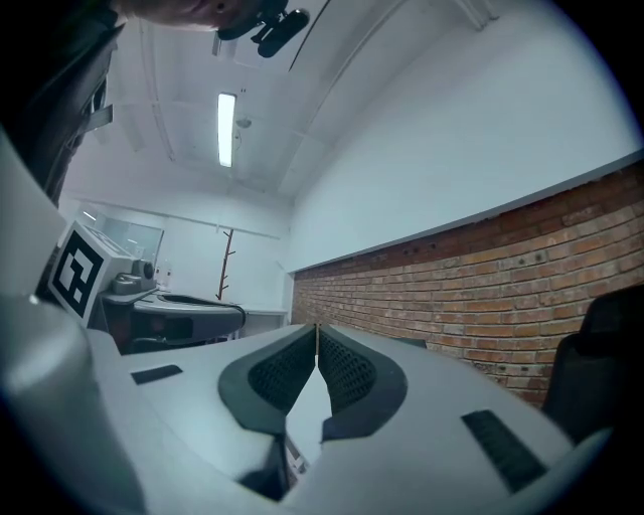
Estimate how far from the lens the surface at <208, 293> is. Measure in cm. Digits only.
234.8

Please tell me the depth of the surface at <249, 278> as seen from the camera. Measure in cm. Digits only.
272.0

How far does the surface at <373, 310> lie from the point of view of this shot, in cm? Digits only.
111.3

Find the depth of the surface at <424, 321>. Measure in cm. Digits only.
75.0

